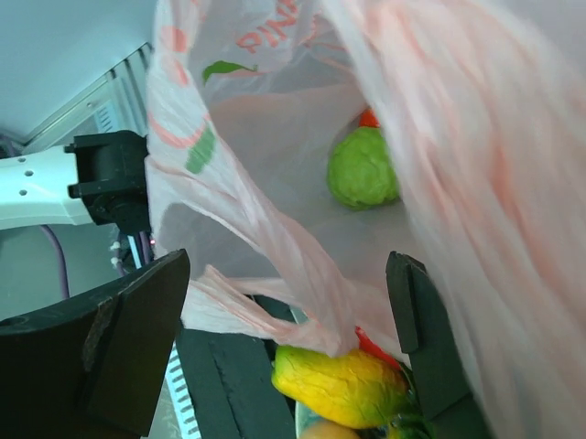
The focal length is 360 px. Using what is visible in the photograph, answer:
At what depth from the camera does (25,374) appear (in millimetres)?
60

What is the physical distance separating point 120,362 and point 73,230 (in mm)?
510

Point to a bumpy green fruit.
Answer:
[363, 169]

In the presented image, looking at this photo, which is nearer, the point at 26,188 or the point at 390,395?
the point at 390,395

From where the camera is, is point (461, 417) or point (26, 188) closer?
point (461, 417)

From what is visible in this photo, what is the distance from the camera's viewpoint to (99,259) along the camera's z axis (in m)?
0.487

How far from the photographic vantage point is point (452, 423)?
9.2cm

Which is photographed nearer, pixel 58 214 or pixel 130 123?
pixel 58 214

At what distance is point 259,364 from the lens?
370 mm

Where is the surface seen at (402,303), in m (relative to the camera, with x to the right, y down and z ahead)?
(0.040, 0.032, 0.134)

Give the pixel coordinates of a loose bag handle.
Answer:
(277, 263)

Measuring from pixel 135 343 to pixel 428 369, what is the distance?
8.6 cm

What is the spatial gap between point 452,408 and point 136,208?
1.040 feet

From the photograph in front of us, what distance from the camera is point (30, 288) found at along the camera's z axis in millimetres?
522

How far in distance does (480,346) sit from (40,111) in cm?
71.9

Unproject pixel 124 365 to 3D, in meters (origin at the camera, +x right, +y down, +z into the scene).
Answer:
(-0.045, 0.039, 0.095)

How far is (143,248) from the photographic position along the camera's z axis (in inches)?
18.37

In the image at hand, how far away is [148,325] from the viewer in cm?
11.0

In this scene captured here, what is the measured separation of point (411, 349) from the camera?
4.82 inches
